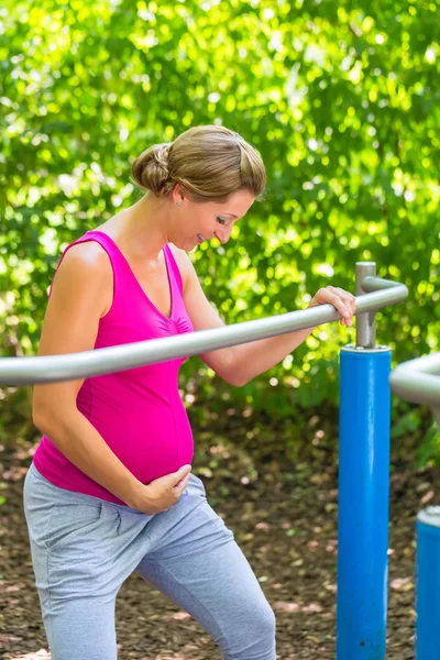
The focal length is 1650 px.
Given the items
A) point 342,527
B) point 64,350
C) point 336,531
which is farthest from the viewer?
point 336,531

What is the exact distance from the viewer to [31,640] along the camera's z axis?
5452 mm

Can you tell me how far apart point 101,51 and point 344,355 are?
4.22m

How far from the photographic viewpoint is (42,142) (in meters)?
7.88

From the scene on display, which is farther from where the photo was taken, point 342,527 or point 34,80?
point 34,80

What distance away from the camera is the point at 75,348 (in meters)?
3.08

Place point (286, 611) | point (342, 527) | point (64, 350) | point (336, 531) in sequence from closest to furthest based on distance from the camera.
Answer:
point (64, 350) < point (342, 527) < point (286, 611) < point (336, 531)

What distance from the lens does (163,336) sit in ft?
11.0

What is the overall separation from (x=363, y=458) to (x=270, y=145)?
11.9ft

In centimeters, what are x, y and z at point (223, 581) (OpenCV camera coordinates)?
(1, 52, 343)

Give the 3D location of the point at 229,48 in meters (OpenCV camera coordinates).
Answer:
(0.04, -1.33, 7.79)

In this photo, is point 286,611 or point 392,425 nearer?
point 286,611

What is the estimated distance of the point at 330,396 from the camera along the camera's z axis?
25.6 ft

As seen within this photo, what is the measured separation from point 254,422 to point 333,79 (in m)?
2.11

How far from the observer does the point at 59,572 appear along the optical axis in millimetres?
3135

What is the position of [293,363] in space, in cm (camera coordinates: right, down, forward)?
(35, 16, 785)

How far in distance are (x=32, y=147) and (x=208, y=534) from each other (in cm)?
467

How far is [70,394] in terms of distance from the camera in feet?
10.1

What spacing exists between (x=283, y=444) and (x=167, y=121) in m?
1.81

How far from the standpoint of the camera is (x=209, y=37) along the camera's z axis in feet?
24.9

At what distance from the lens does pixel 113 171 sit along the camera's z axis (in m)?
7.85

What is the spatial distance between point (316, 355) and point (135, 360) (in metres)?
5.29

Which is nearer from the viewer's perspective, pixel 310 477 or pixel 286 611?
pixel 286 611
